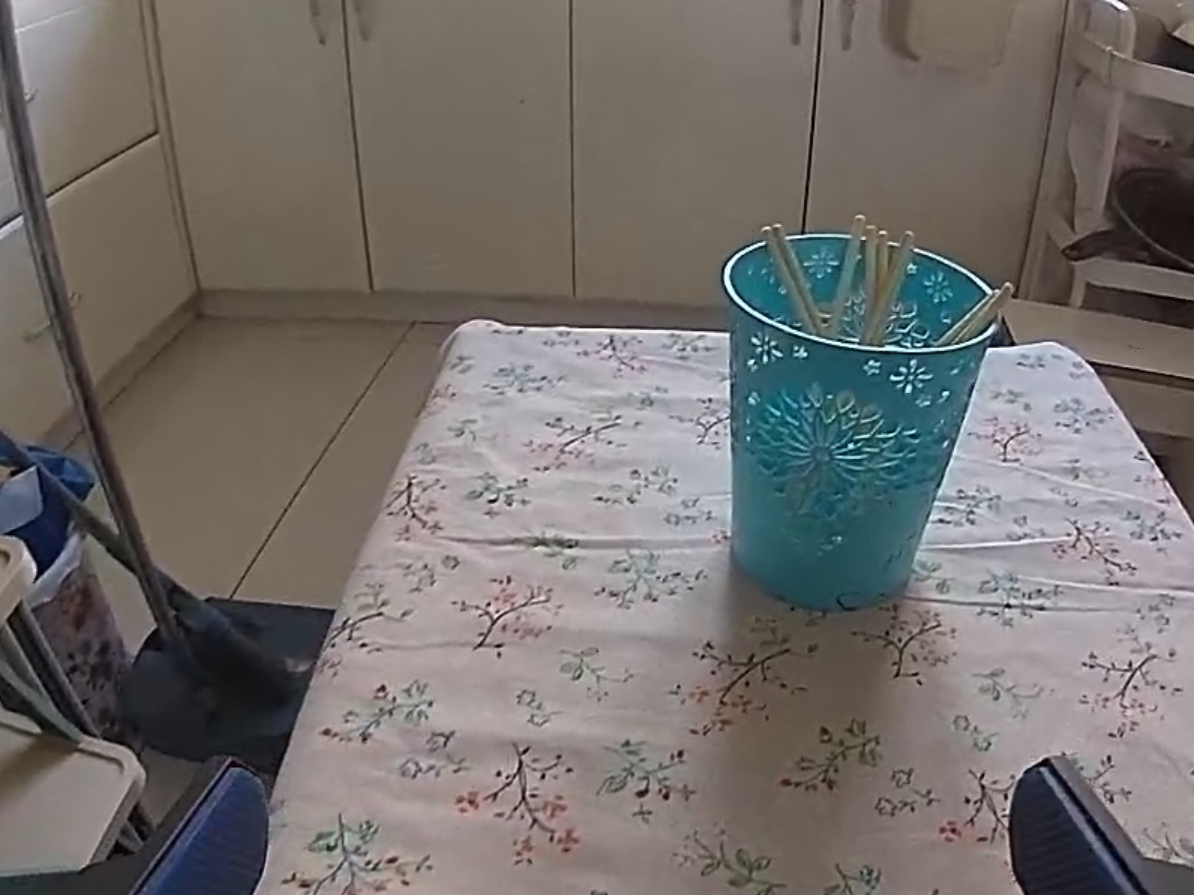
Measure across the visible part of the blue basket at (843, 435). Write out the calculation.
True size ≈ 10.8 cm
Opposite edges: (731, 425), (960, 425)
Apparent size = 960 - 731 = 229 px
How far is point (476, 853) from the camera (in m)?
0.347
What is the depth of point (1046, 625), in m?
0.460
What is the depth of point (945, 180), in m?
1.330
